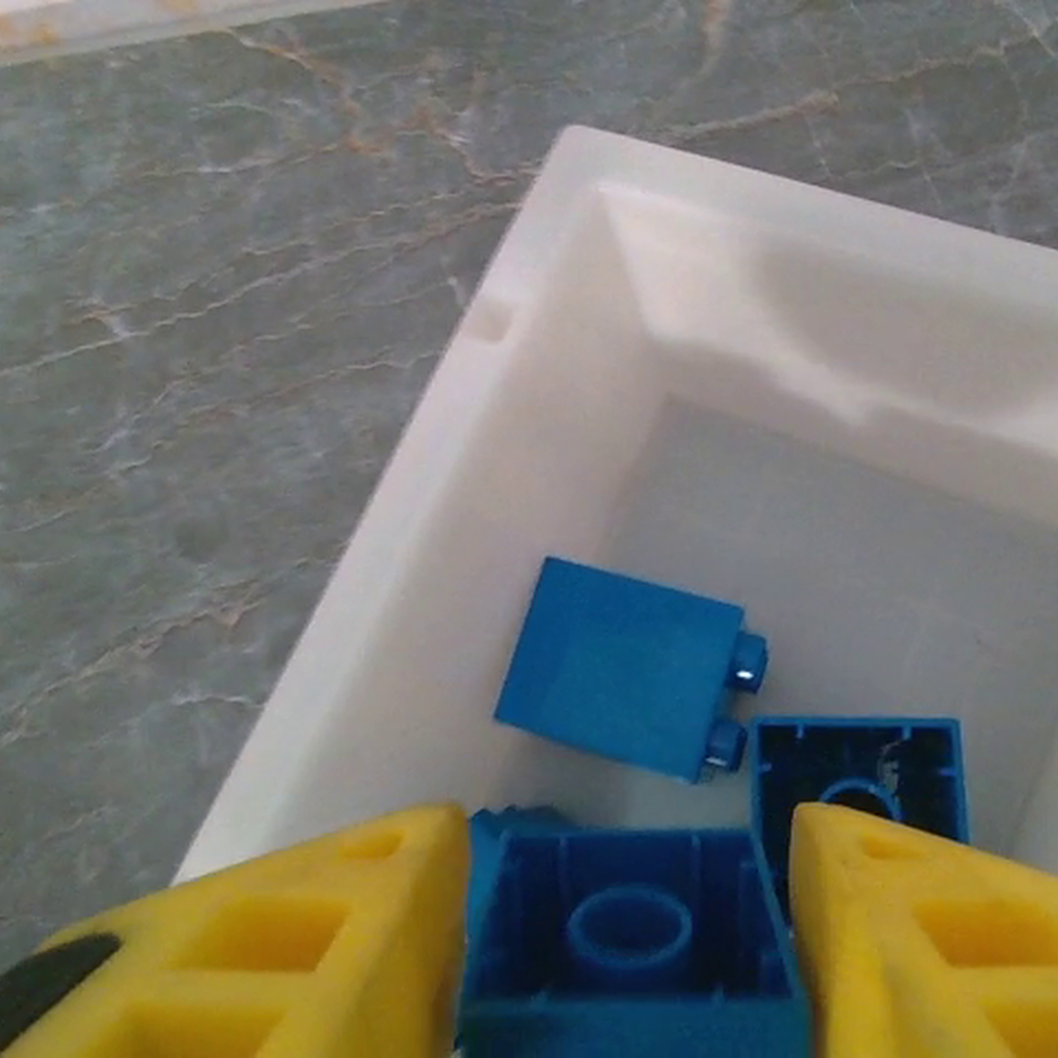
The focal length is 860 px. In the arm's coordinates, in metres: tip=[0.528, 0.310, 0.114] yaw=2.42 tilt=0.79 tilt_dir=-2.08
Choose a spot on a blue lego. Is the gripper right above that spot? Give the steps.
Blue lego: at (629, 666)
Spot straight below the gripper: (641, 843)
Gap right in the picture ≈ -0.012 m
Gap up in the picture ≈ 0.027 m
Picture right, in the arm's axes = (cos(yaw), sin(yaw)) = (cos(2.42), sin(2.42)) = (-0.751, 0.661)
Picture up, in the arm's axes = (-sin(yaw), cos(yaw)) = (-0.661, -0.751)
Move = gap right × picture right + gap up × picture up = -0.012 × (-0.751, 0.661) + 0.027 × (-0.661, -0.751) = (-0.009, -0.028) m
New position = tip + move = (0.528, 0.310) + (-0.009, -0.028) = (0.519, 0.282) m
Distance to move = √((-0.009)² + (-0.028)²) = 0.029 m
Lined up (within 0.02 m)? 0.029 ≥ 0.02, so no
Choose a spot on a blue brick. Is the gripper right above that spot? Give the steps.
Blue brick: at (889, 765)
Spot straight below the gripper: (641, 843)
Gap right in the picture ≈ 0.030 m
Gap up in the picture ≈ 0.009 m
Picture right, in the arm's axes = (cos(yaw), sin(yaw)) = (cos(2.42), sin(2.42)) = (-0.751, 0.661)
Picture up, in the arm's axes = (-sin(yaw), cos(yaw)) = (-0.661, -0.751)
Move = gap right × picture right + gap up × picture up = 0.030 × (-0.751, 0.661) + 0.009 × (-0.661, -0.751) = (-0.028, 0.013) m
New position = tip + move = (0.528, 0.310) + (-0.028, 0.013) = (0.500, 0.323) m
Distance to move = √((-0.028)² + 0.013²) = 0.031 m
Lined up (within 0.02 m)? 0.031 ≥ 0.02, so no
